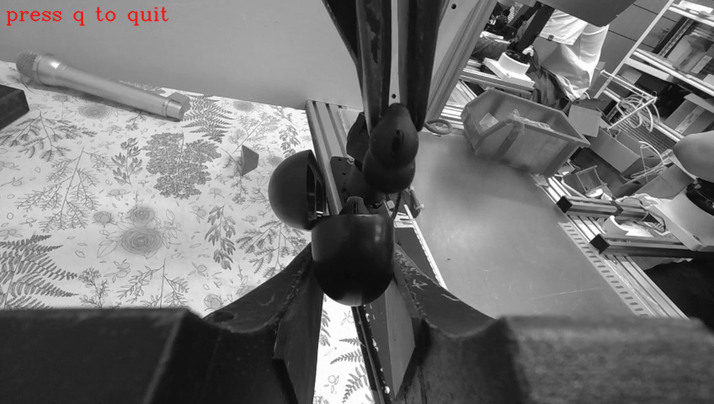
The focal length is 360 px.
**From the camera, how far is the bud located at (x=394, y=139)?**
I'd say 9.0 centimeters.

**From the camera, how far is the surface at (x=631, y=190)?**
I'd say 290.2 centimeters.

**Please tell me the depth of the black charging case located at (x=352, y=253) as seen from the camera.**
About 9.6 centimeters.

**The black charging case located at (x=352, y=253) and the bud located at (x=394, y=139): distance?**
It's about 3.2 centimeters.

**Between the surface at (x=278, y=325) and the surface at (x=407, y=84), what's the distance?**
Somewhere around 6.8 centimeters.

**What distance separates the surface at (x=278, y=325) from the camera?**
About 6.9 centimeters.

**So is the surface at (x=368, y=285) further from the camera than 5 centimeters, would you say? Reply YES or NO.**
YES

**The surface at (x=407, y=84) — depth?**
I'd estimate 9.7 centimeters.

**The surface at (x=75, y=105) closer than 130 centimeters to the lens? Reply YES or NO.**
YES

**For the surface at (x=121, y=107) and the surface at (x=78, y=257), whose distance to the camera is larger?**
The surface at (x=121, y=107) is the more distant one.

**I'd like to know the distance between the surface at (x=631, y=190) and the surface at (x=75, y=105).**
Around 353.8 centimeters.

